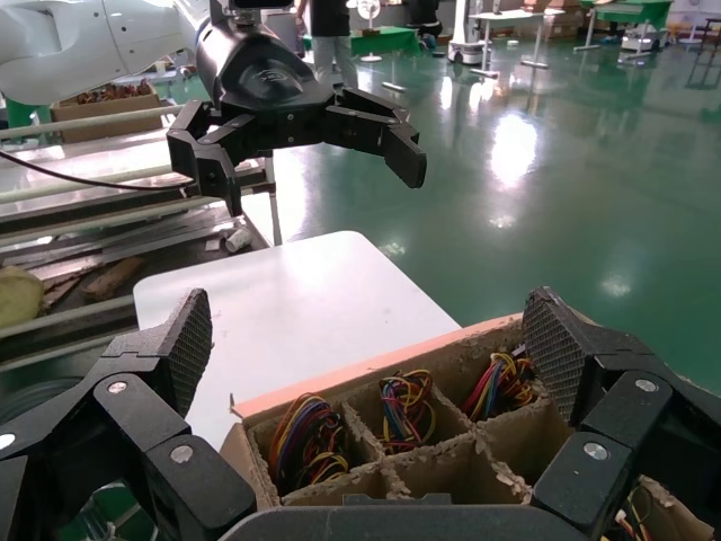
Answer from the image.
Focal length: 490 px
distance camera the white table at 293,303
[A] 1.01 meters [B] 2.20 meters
A
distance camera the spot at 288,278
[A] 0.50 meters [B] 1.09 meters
B
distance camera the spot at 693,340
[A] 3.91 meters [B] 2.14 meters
B
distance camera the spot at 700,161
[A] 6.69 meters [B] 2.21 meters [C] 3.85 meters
C
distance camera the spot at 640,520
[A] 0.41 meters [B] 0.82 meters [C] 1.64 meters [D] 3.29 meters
A
